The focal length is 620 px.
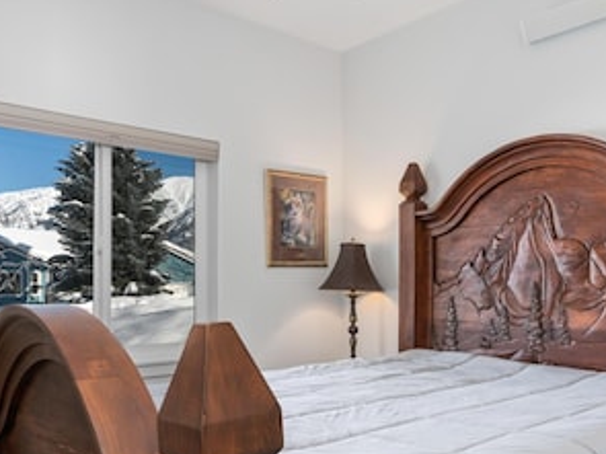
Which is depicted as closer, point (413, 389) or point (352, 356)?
point (413, 389)

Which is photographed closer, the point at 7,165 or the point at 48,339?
the point at 48,339

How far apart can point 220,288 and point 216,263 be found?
14cm

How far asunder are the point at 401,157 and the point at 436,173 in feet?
1.00

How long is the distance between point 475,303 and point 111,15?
2.33 metres

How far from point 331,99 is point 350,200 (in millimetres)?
678

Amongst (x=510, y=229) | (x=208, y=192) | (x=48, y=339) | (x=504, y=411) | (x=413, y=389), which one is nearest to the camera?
(x=48, y=339)

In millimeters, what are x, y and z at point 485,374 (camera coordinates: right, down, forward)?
(796, 643, 2585)

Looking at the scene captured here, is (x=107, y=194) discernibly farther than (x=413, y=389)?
Yes

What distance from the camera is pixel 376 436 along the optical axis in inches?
60.6

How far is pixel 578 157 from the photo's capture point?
2.80 meters

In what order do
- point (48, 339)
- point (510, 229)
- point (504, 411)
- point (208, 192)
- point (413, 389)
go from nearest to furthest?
point (48, 339), point (504, 411), point (413, 389), point (510, 229), point (208, 192)

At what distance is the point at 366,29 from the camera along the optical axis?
3.92m

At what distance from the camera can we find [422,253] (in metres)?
3.44

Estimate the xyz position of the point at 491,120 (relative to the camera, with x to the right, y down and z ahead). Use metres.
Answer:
(1.01, -0.56, 3.32)

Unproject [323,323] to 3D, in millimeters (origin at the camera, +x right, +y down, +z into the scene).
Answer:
(140, 636, 3971)

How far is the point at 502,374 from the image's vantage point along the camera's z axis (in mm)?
2576

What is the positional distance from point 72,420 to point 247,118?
2.78 m

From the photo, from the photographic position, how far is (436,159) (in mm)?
3601

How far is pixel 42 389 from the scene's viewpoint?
1.33 meters

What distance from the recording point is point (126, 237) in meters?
3.36

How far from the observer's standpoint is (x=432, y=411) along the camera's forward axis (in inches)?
72.5

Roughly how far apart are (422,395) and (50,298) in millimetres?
1930
